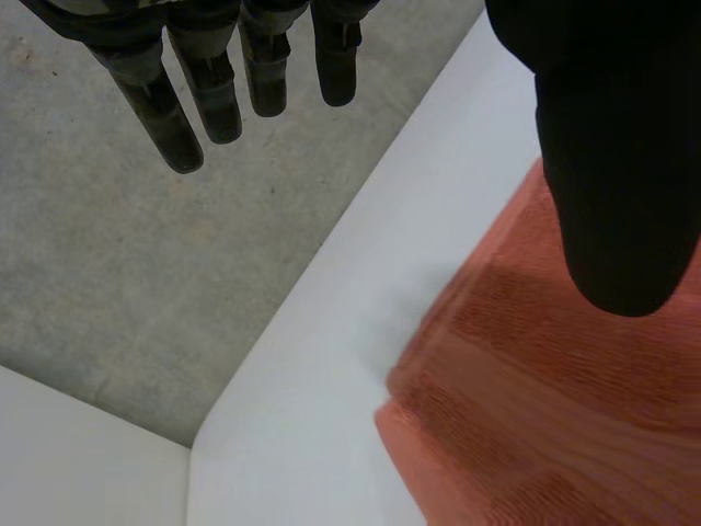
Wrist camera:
Looking through the camera, the spot at pixel (260, 444) is about 42.2 cm away.
The 3D distance between the spot at pixel (260, 444) and the spot at pixel (210, 407) comes to 20.9 cm.
In this image, the depth of the spot at pixel (25, 253) is roughly 50.7 cm.
The actual distance between the spot at pixel (148, 341) and the spot at pixel (223, 217) is close to 19.2 cm.
The picture puts the spot at pixel (148, 341) at a depth of 56.7 cm.
The range from the camera to the spot at pixel (321, 136) is 59.2 cm.
The spot at pixel (210, 407) appears at a camera distance of 60.0 cm.
The range from the camera to the spot at pixel (66, 191) is 50.8 cm.
